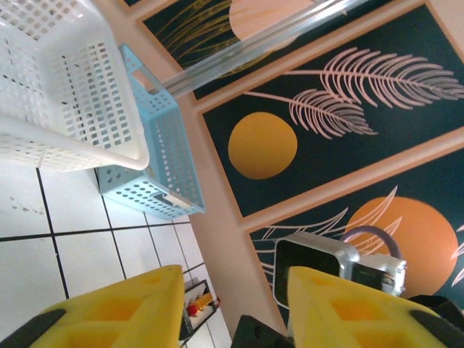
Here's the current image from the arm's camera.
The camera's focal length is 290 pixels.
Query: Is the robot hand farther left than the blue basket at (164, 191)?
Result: no
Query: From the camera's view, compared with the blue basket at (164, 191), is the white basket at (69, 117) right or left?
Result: left
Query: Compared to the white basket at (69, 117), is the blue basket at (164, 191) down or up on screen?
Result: down
